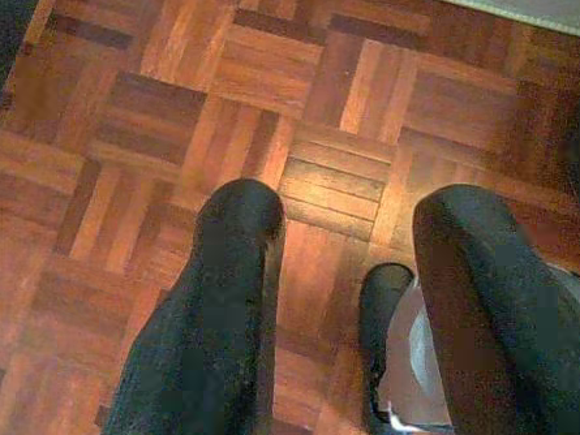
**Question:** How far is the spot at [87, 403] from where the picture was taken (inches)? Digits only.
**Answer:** 25.6

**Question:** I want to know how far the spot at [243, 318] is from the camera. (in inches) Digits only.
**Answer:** 2.6

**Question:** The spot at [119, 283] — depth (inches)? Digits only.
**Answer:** 26.1

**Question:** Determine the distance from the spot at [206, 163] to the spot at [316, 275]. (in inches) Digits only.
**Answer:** 7.7

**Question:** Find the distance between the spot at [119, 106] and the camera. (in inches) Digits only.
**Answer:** 27.0

